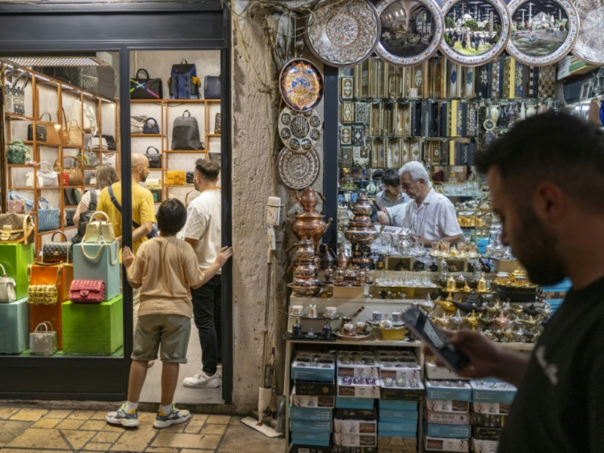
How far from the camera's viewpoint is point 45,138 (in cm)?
698

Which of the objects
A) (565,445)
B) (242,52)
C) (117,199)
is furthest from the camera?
(117,199)

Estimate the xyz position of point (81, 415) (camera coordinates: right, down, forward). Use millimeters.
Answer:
(-1538, 1321, 4182)

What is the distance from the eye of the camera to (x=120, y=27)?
4181 millimetres

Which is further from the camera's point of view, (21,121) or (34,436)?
(21,121)

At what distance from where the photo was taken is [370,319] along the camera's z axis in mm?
3688

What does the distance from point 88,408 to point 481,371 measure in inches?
140

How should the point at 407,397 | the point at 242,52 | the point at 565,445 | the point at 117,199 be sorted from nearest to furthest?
1. the point at 565,445
2. the point at 407,397
3. the point at 242,52
4. the point at 117,199

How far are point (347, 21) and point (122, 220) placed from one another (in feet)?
6.96

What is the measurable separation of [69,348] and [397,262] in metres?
2.51

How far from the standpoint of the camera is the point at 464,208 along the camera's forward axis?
5.50m

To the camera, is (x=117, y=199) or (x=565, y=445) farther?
(x=117, y=199)

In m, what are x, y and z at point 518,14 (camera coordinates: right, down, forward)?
(1.41, -1.39, 3.91)

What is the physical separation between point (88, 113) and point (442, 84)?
4.45 metres

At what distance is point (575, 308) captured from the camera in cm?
112

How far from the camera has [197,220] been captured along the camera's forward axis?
457cm

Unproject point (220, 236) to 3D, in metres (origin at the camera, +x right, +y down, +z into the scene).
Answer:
(-0.65, 0.08, 4.78)

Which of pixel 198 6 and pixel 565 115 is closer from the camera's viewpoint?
pixel 565 115

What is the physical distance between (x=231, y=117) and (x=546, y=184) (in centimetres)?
321

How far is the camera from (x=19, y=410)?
427 cm

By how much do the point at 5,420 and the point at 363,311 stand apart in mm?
2547

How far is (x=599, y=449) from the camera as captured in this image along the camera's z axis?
971 mm

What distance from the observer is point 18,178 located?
6869 mm
